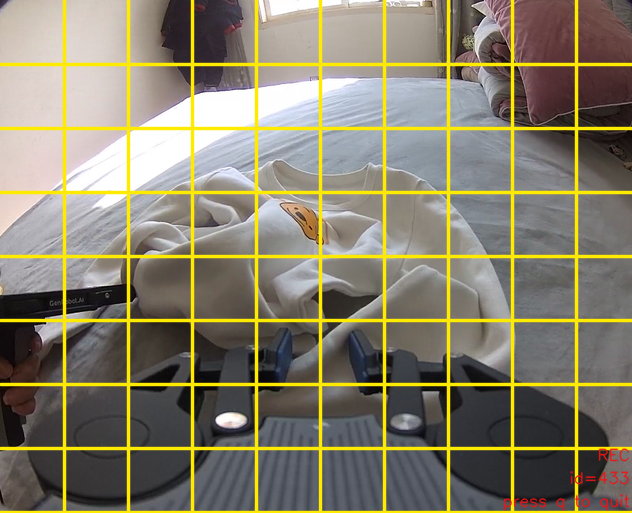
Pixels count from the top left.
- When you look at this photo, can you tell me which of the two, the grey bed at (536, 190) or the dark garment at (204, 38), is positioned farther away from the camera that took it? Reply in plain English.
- Farther: the dark garment
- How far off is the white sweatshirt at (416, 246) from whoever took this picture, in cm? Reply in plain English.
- 24.8 centimeters or so.
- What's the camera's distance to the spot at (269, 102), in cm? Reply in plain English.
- About 98.7 centimeters from the camera.
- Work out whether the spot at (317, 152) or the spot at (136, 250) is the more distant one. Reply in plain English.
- I think the spot at (317, 152).
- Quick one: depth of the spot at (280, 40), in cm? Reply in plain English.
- Its depth is about 201.2 centimeters.
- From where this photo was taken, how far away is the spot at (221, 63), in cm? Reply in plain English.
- Estimated at 195.0 centimeters.
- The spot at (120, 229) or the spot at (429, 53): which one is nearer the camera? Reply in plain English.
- The spot at (120, 229).
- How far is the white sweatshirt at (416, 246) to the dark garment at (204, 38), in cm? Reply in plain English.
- It's about 241.6 centimeters.
